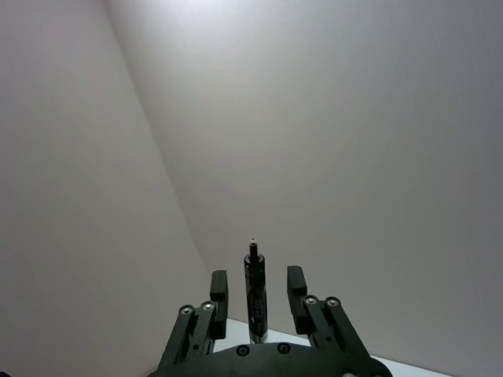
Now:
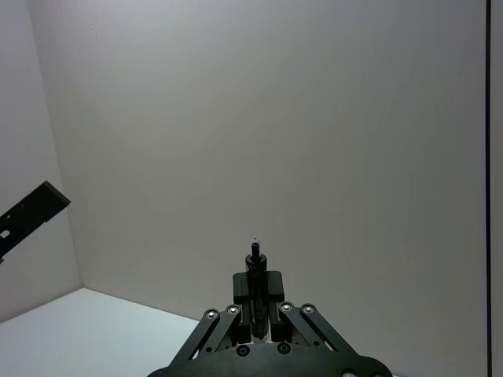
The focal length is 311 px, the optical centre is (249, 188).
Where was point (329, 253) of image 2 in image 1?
[475, 282]
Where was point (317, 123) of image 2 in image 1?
[431, 156]
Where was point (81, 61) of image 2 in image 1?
[186, 134]
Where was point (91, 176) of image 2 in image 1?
[213, 226]
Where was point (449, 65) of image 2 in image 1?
out of view
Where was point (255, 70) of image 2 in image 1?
[351, 115]
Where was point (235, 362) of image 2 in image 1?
on the gripper
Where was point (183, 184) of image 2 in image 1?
[300, 227]
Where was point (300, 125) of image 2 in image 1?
[412, 159]
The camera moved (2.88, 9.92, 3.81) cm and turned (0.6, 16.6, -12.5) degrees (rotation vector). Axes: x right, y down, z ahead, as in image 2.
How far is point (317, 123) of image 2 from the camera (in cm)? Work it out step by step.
Same point in image 1: (431, 156)
Lens distortion: small
Corrected for the turn = (431, 156) rotated by (-0.6, -16.6, 12.5) degrees = (327, 189)
Parallax in y = 189 - 123 = 66 px
Pixels from centre = 189 - 188 = 1 px
Depth = (focal length × move down - pixels from centre × move ahead) / parallax = (311 × 9.92 - 1 × 3.81) / 66 = (3085.12 - 3.81) / 66 = 3081.31 / 66 = 46.7 cm
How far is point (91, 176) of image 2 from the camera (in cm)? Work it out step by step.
Same point in image 1: (213, 226)
Lens distortion: small
Corrected for the turn = (213, 226) rotated by (-0.6, -16.6, 12.5) degrees = (108, 213)
Parallax in y = 213 - 176 = 37 px
Pixels from centre = 213 - 188 = 25 px
Depth = (focal length × move down - pixels from centre × move ahead) / parallax = (311 × 9.92 - 25 × 3.81) / 37 = (3085.12 - 95.25) / 37 = 2989.87 / 37 = 80.8 cm
